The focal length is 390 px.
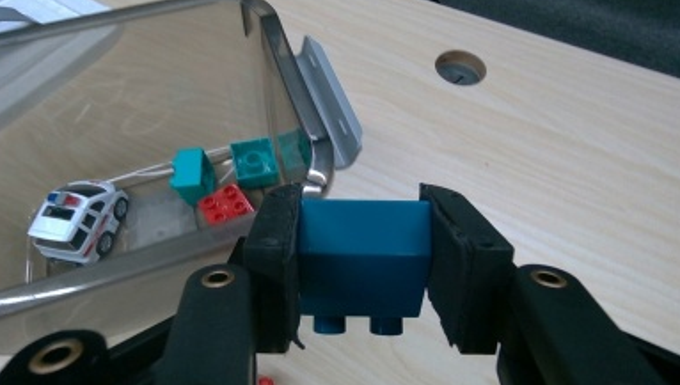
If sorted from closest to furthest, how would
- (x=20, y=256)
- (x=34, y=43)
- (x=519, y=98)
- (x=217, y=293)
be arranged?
(x=217, y=293) < (x=34, y=43) < (x=20, y=256) < (x=519, y=98)

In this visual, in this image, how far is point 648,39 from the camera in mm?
1353

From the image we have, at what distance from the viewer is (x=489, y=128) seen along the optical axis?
347 mm

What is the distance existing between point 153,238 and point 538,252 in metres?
0.288

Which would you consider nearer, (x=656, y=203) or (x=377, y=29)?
(x=656, y=203)

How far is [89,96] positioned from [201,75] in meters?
0.076

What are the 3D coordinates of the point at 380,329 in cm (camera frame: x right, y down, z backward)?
(1.1, 3.7, -10.5)

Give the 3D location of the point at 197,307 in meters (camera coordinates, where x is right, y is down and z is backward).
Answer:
(-0.023, 0.019, -0.061)

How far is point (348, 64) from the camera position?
383 millimetres

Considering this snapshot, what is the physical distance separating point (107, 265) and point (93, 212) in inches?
5.56

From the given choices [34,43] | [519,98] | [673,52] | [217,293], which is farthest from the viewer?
[673,52]

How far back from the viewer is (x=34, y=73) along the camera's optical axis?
0.749 feet

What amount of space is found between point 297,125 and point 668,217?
306mm

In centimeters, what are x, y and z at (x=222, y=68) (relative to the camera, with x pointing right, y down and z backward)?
(-8.2, -8.7, -26.6)

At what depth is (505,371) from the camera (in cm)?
7.2

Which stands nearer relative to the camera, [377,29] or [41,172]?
[41,172]

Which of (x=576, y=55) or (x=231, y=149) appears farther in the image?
(x=576, y=55)

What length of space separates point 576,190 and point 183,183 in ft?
1.005

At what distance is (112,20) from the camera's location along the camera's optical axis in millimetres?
217

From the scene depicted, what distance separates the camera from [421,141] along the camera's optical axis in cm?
33.8

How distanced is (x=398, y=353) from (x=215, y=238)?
0.161m

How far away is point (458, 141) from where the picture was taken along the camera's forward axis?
0.339m

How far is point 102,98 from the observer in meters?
0.260
